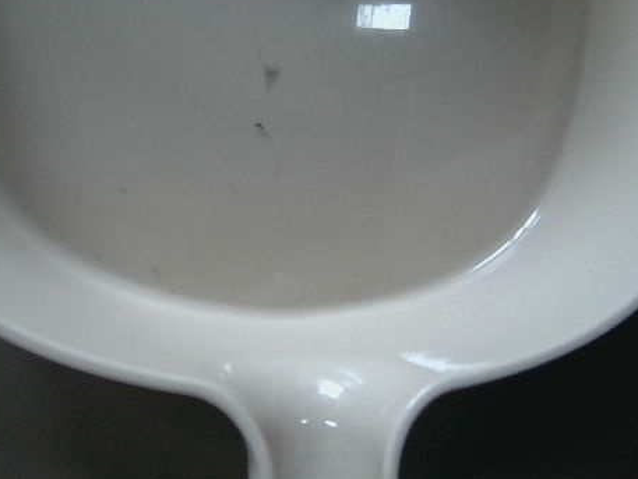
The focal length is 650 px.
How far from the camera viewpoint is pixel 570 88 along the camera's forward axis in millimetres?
216

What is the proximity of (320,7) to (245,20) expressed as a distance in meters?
0.024

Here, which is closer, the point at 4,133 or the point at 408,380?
the point at 408,380

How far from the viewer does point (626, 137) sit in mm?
205

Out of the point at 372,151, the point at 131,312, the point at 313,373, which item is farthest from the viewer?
the point at 372,151

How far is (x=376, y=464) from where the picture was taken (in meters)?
0.141

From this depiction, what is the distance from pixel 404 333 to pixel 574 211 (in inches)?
2.69

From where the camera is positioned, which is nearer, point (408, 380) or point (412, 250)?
point (408, 380)

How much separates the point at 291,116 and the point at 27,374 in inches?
4.24

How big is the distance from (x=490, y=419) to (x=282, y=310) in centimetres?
7.5

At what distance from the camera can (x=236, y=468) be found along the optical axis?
19.3cm

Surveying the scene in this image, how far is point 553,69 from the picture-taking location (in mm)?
215

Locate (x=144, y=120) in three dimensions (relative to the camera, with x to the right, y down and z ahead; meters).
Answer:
(-0.051, -0.035, 0.187)

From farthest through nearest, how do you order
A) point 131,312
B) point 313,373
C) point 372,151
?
point 372,151
point 131,312
point 313,373

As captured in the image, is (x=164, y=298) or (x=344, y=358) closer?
(x=344, y=358)

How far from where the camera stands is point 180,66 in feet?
0.623

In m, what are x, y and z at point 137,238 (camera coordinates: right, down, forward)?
(-0.053, 0.000, 0.186)

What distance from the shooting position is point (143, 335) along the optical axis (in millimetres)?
166

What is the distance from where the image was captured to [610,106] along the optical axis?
0.210m

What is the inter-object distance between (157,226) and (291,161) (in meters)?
0.045

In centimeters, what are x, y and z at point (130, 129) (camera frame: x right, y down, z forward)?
(-5.5, -3.2, 18.6)

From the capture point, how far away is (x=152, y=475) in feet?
0.618

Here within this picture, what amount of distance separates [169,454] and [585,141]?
0.160 metres
